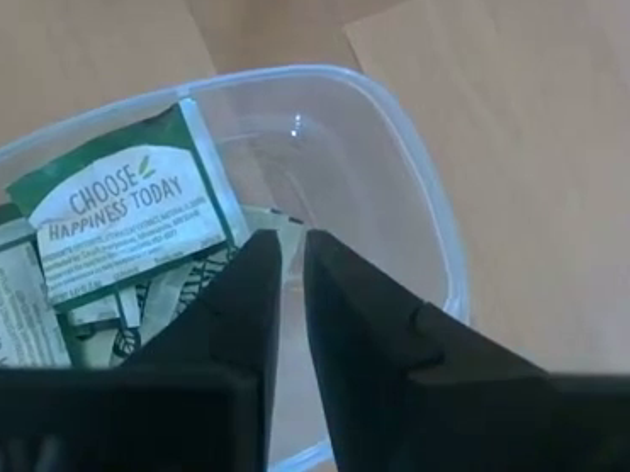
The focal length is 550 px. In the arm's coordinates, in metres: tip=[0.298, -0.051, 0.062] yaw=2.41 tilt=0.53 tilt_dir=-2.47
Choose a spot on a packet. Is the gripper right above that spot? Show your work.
Packet: pixel (128, 204)
Spot straight below the gripper: (245, 261)
Error right in the image ≈ -0.035 m
Error up in the image ≈ 0.015 m
Image right, in the arm's axes = (cos(yaw), sin(yaw)) = (cos(2.41), sin(2.41)) = (-0.744, 0.668)
Image up, in the arm's axes = (-sin(yaw), cos(yaw)) = (-0.668, -0.744)
Move = error right × image right + error up × image up = -0.035 × (-0.744, 0.668) + 0.015 × (-0.668, -0.744) = (0.016, -0.035) m
Target = tip + move = (0.298, -0.051) + (0.016, -0.035) = (0.314, -0.086) m
Distance to move = √(0.016² + (-0.035)²) = 0.038 m
Lined up (within 0.02 m)? 0.038 ≥ 0.02, so no
